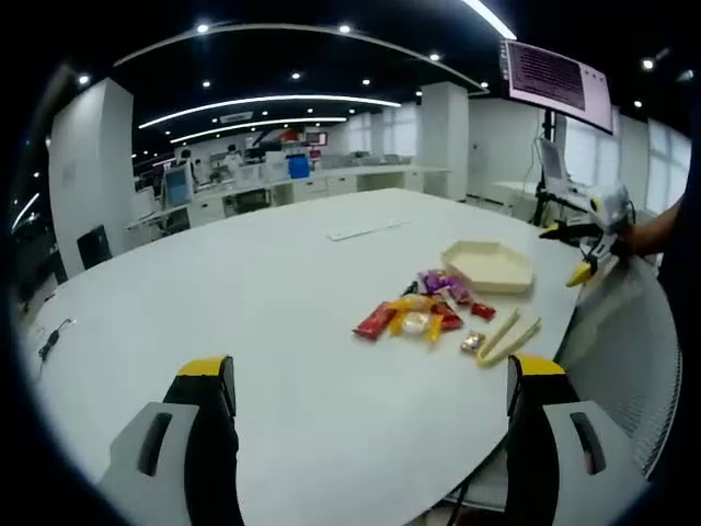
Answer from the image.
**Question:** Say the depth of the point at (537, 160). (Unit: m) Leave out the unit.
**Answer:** 3.298

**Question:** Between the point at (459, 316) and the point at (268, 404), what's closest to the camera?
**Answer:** point at (268, 404)

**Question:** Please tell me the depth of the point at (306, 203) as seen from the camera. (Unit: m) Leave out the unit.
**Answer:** 1.136

